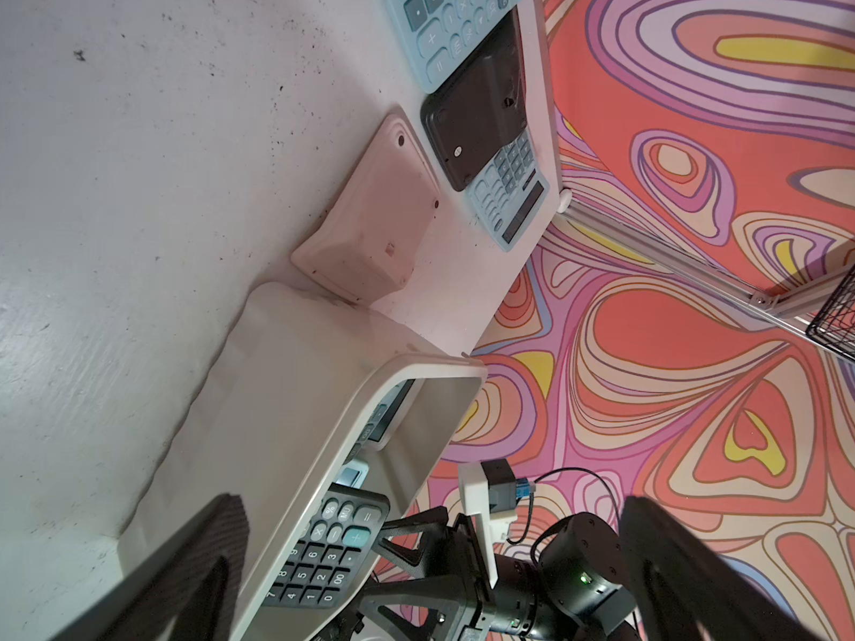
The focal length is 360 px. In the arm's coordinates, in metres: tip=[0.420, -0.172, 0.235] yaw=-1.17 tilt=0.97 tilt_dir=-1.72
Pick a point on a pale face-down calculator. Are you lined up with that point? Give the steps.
Pale face-down calculator: pixel (375, 221)
Where the gripper would land if lowered vertically: (107, 192)
Gap right in the picture ≈ 0.135 m
Gap up in the picture ≈ -0.086 m
Picture right, in the arm's axes = (cos(yaw), sin(yaw)) = (cos(-1.17), sin(-1.17)) = (0.390, -0.921)
Picture up, in the arm's axes = (-sin(yaw), cos(yaw)) = (0.921, 0.390)
Move = gap right × picture right + gap up × picture up = 0.135 × (0.390, -0.921) + (-0.086) × (0.921, 0.390) = (-0.027, -0.158) m
New position = tip + move = (0.420, -0.172) + (-0.027, -0.158) = (0.393, -0.330) m
Length of the move = √((-0.027)² + (-0.158)²) = 0.160 m
Lined up (within 0.02 m)? 0.160 ≥ 0.02, so no
